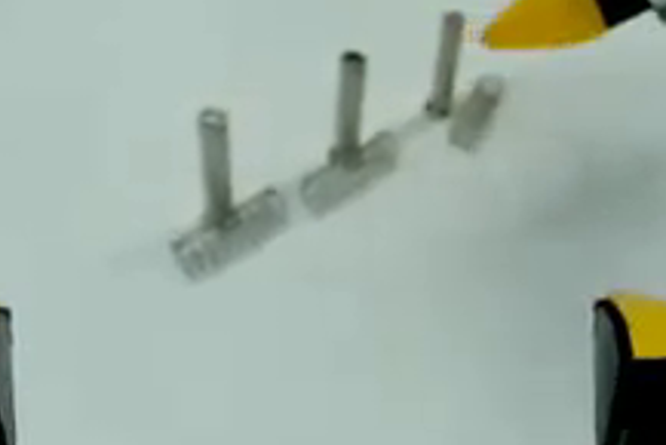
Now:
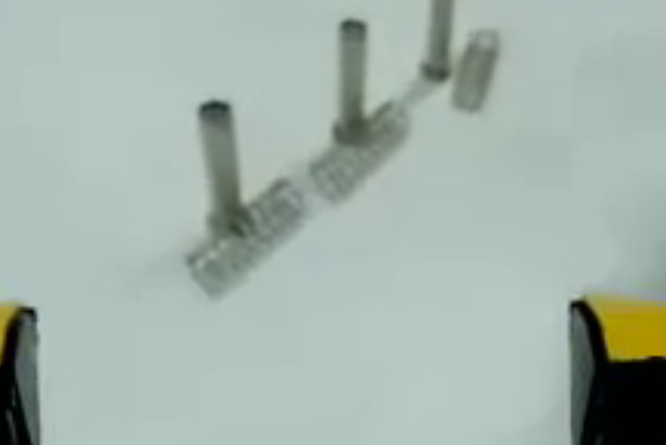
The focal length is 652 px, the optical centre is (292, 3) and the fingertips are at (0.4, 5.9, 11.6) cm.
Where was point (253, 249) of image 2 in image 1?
[237, 247]
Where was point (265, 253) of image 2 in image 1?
[249, 252]
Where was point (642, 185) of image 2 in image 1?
[628, 236]
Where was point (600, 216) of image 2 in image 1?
[583, 261]
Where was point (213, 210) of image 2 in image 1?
[205, 209]
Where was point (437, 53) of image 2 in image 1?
[440, 93]
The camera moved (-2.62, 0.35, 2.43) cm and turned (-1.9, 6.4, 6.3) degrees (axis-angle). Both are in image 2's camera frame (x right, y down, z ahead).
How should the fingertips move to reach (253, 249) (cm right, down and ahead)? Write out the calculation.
Same point in image 1: (237, 247)
Lens distortion: small
Corrected for the turn = (237, 247) rotated by (1.9, -6.4, -6.3) degrees = (190, 234)
Shift in x = 190 - 253 = -63 px
Pixels from centre = 190 - 292 = -102 px
Depth = (focal length · move right - pixels from centre · move ahead) / shift = (652 · (-2.62) - (-102) · 2.43) / (-63) = (-1708.24 - (-247.86)) / (-63) = -1460.38 / (-63) = 23.2 cm
Right of the camera ≈ -1.5 cm
Down from the camera ≈ 9.3 cm
From the fingertips = (right, down, depth) - fingertips = (-1.5, 9.3, 23.2) - (0.4, 5.9, 11.6) = (-1.9, 3.4, 11.6) cm
Between the fingers? no
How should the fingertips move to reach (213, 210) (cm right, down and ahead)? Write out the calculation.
Same point in image 1: (205, 209)
Lens distortion: small
Corrected for the turn = (205, 209) rotated by (1.9, -6.4, -6.3) degrees = (153, 202)
Shift in x = 153 - 213 = -60 px
Pixels from centre = 153 - 292 = -139 px
Depth = (focal length · move right - pixels from centre · move ahead) / shift = (652 · (-2.62) - (-139) · 2.43) / (-60) = (-1708.24 - (-337.77)) / (-60) = -1370.47 / (-60) = 22.8 cm
Right of the camera ≈ -2.9 cm
Down from the camera ≈ 7.5 cm
From the fingertips = (right, down, depth) - fingertips = (-2.9, 7.5, 22.8) - (0.4, 5.9, 11.6) = (-3.3, 1.6, 11.2) cm
Between the fingers? no
